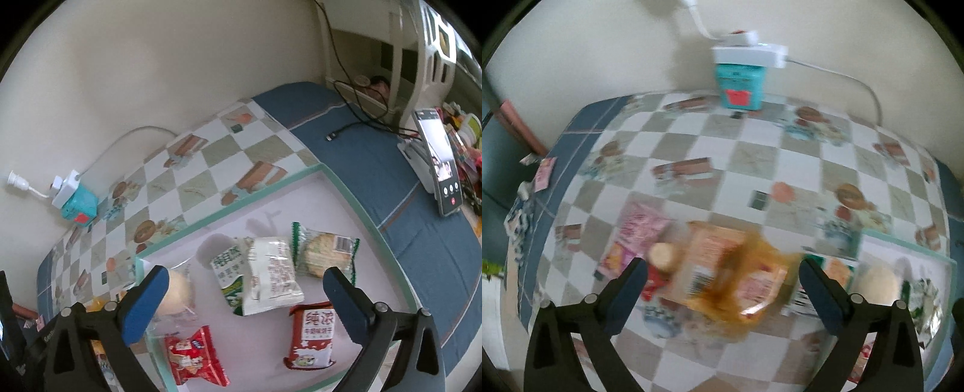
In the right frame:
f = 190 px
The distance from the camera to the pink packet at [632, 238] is 18.9 cm.
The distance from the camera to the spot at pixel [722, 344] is 16.4 cm.
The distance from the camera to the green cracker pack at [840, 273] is 14.4 cm.
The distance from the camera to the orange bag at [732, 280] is 15.6 cm.
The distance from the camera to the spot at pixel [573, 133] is 38.3 cm.
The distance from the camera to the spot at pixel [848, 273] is 14.0 cm.
